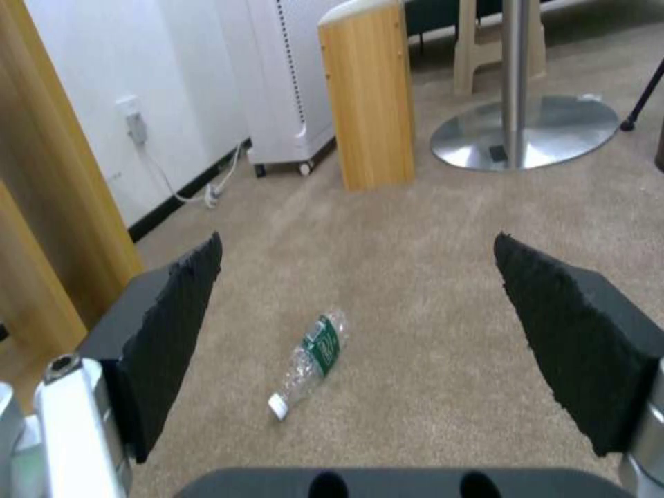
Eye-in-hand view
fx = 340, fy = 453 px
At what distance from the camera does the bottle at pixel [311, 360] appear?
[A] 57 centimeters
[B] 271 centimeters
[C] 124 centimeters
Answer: A
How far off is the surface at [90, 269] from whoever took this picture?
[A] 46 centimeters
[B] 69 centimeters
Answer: B
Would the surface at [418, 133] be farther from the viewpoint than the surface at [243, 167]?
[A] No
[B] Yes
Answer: A
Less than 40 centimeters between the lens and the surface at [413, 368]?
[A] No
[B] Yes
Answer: A
